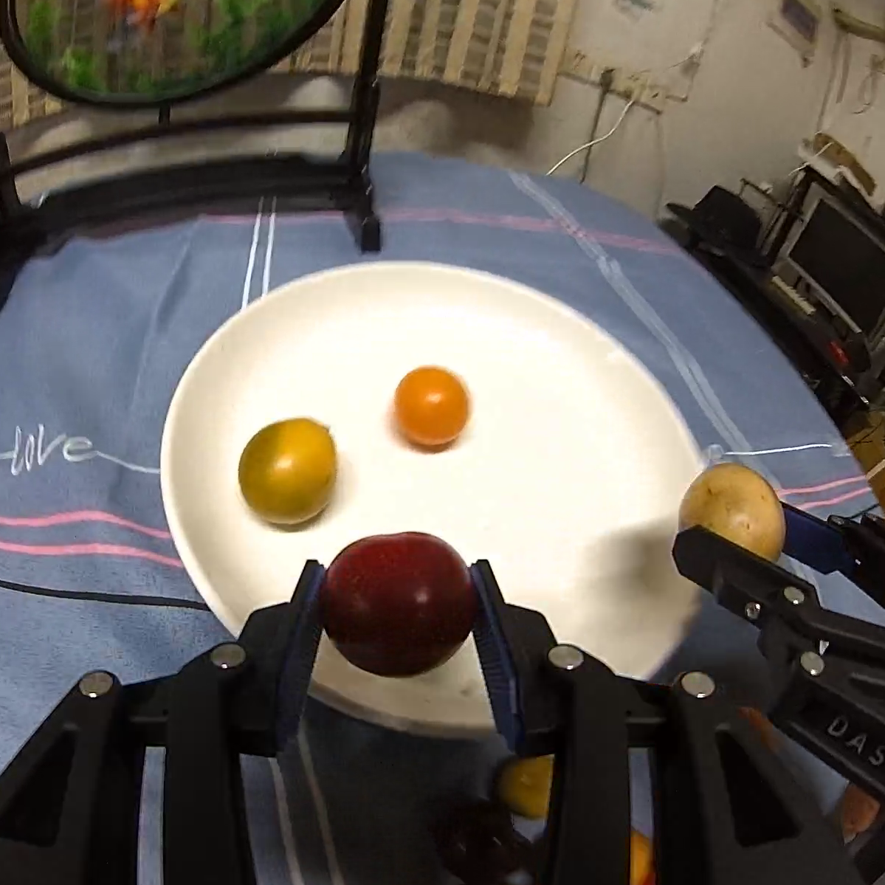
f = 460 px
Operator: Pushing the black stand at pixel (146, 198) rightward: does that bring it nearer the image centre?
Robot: Yes
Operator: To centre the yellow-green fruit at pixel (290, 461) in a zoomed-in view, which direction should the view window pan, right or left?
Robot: Left
